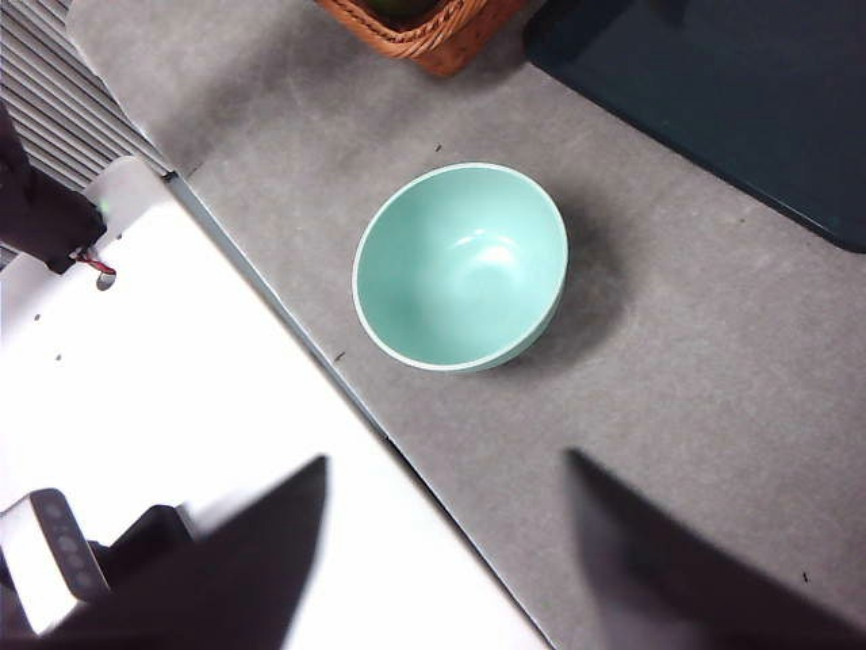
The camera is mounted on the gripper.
1. How far would my fingertips travel in a straight line to get to the pale teal bowl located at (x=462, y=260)? Tell me briefly.
Roughly 26.3 centimeters.
